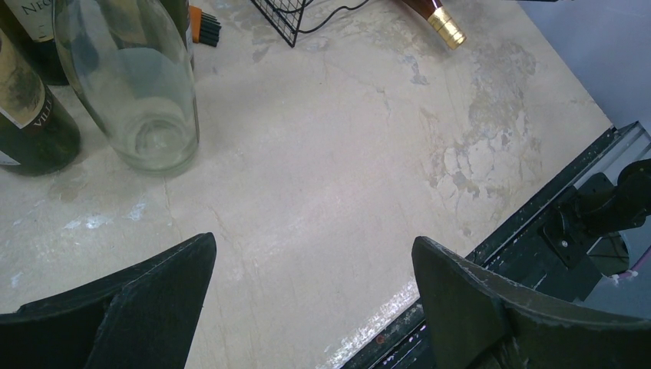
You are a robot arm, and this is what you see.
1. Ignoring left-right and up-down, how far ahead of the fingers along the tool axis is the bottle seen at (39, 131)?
5.1 inches
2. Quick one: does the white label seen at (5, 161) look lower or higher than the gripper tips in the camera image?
Higher
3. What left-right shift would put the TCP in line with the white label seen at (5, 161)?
Left: 10.4 inches
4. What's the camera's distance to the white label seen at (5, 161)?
10.8 inches
